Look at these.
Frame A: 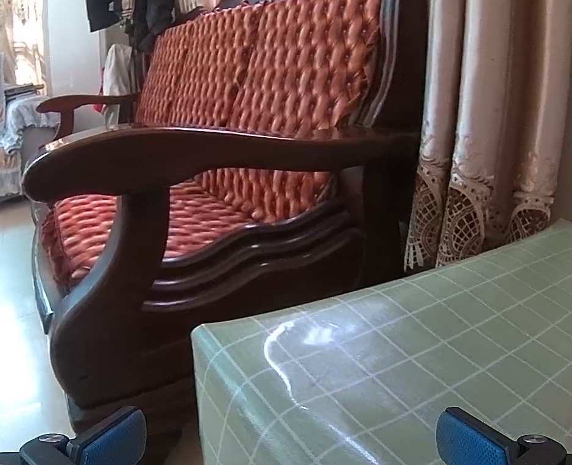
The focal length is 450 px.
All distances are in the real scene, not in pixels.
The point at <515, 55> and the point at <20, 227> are 80.0 in apart.
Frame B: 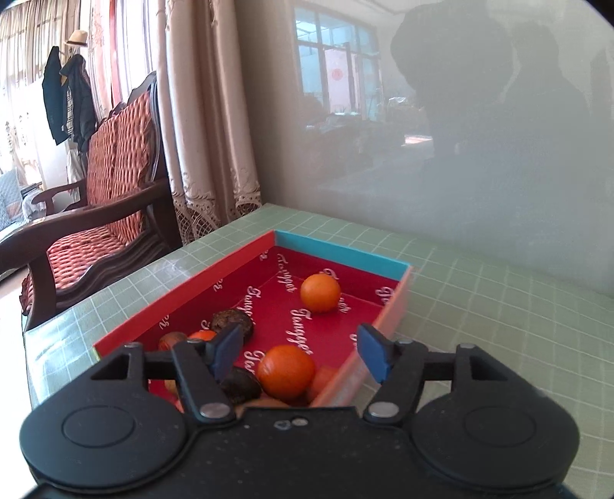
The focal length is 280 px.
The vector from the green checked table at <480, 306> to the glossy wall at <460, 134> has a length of 9.6 in.
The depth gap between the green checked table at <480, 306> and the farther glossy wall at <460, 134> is 2.5 in.
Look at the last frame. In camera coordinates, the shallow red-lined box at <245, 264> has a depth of 12.6 in.
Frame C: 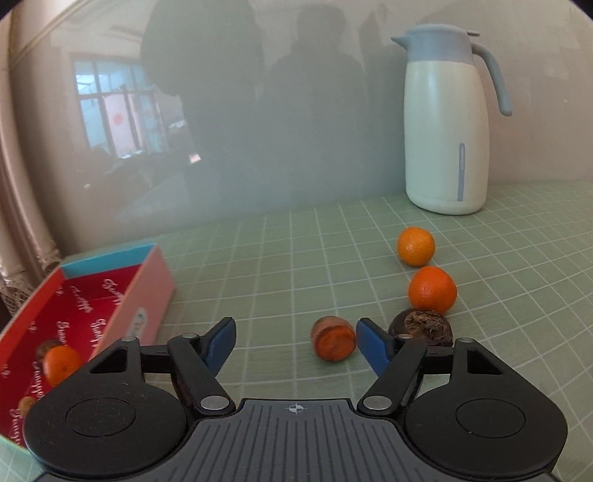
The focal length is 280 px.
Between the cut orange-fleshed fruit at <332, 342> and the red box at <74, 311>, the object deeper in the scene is the red box.
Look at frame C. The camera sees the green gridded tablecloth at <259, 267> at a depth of 12.1 in.
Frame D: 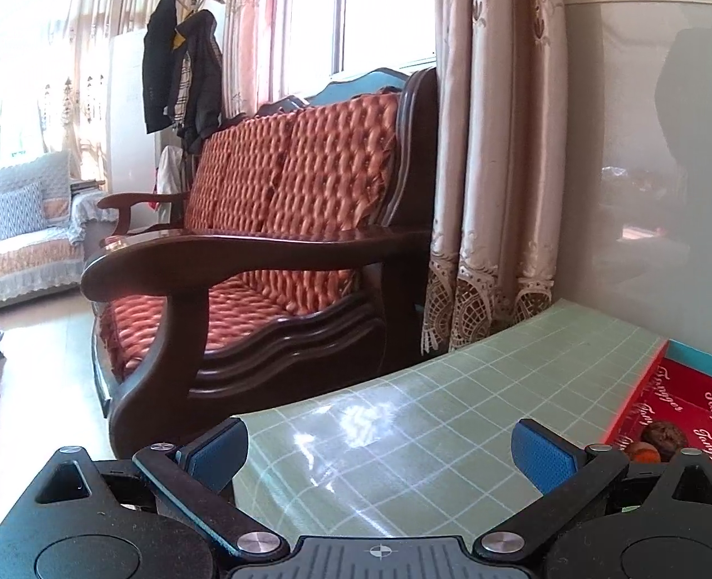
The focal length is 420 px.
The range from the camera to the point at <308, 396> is 27.9 in.
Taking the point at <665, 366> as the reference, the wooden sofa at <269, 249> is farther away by 9.6 in.
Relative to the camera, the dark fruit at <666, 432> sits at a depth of 9.5 in.
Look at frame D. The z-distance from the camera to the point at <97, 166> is 106.9 in.
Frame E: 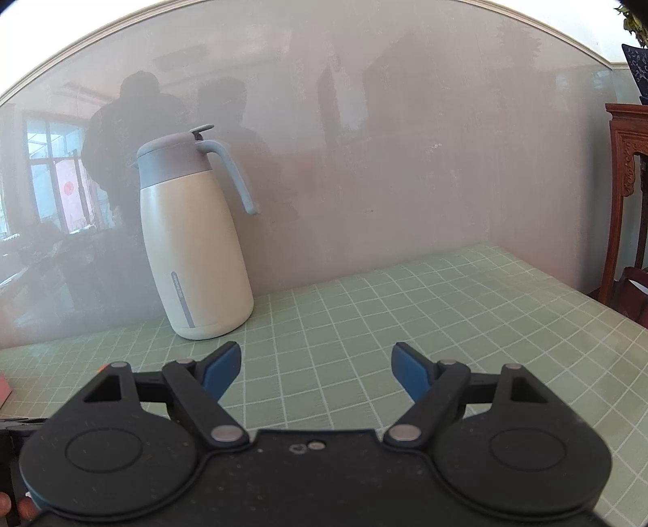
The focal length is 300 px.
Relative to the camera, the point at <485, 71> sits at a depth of 17.2 in.
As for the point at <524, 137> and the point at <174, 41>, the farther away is the point at <524, 137>.
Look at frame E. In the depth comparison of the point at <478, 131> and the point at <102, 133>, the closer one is the point at <102, 133>.
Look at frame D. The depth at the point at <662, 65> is 17.2 in.
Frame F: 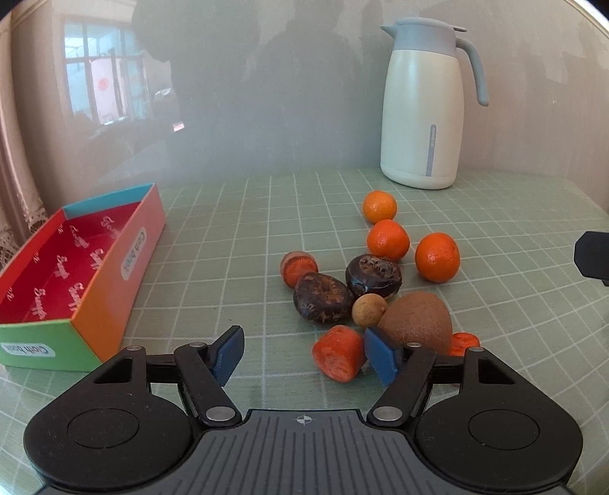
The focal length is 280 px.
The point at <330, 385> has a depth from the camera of 6.5 in.
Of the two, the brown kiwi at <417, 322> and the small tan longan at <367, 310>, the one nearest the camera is the brown kiwi.
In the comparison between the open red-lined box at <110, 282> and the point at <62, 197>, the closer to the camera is the open red-lined box at <110, 282>.
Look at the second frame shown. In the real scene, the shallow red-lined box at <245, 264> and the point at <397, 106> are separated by 13.0 in, point to point.
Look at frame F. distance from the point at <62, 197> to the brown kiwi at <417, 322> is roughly 28.5 in
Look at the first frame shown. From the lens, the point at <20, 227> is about 73.2 in away.
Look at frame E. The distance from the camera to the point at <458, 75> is 17.1 in.
